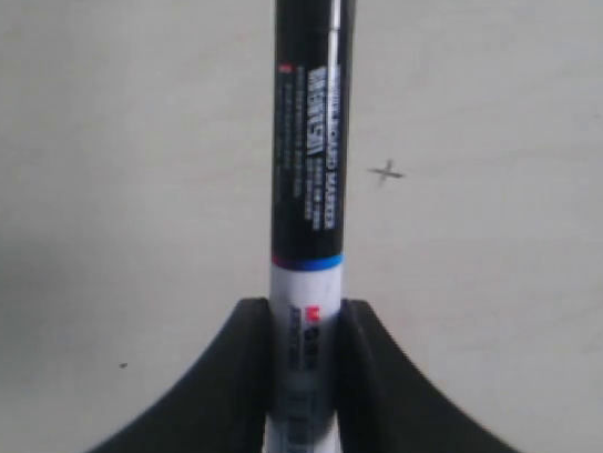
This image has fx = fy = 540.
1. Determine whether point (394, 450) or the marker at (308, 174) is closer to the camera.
point (394, 450)
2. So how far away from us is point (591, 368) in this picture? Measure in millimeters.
174 millimeters
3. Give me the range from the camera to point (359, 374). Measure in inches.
3.5 inches
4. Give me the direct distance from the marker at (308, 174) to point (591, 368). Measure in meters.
0.129 meters
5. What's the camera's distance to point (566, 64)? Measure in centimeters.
14.9 centimeters
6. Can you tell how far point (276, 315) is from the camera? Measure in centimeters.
10.7 centimeters
